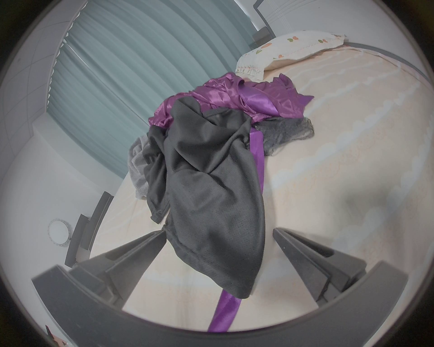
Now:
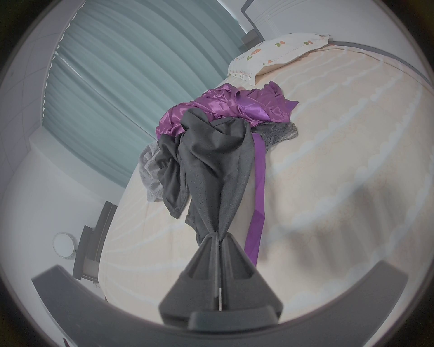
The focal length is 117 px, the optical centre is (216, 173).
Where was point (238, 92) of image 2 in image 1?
[241, 81]
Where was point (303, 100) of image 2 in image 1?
[319, 95]
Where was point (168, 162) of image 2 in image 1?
[156, 158]
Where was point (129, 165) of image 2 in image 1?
[126, 157]
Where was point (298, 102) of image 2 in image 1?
[313, 97]
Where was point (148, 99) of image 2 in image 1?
[152, 91]
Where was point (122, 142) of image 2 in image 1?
[124, 133]
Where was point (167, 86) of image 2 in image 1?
[172, 79]
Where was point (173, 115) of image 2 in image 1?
[168, 106]
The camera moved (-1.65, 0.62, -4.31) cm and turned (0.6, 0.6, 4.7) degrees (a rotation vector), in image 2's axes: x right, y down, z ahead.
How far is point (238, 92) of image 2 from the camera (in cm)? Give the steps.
Same point in image 1: (241, 81)
Lens distortion: too large to triangulate
Estimated depth ≈ 22.1 cm
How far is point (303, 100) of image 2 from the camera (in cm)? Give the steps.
Same point in image 1: (319, 95)
Lens distortion: too large to triangulate
Estimated depth ≈ 17.7 cm
